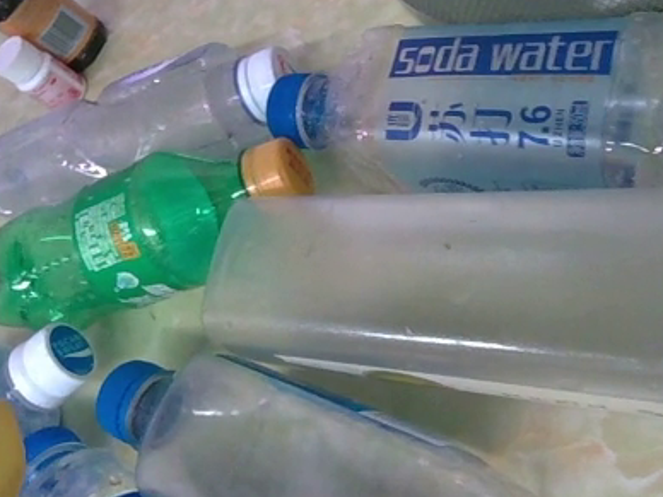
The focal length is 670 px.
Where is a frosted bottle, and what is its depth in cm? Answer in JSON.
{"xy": [619, 301], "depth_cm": 16.6}
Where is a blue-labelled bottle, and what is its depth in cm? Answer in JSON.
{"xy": [566, 105], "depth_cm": 19.6}
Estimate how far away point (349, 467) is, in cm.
18.6
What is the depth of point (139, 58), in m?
0.42
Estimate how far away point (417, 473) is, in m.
0.18
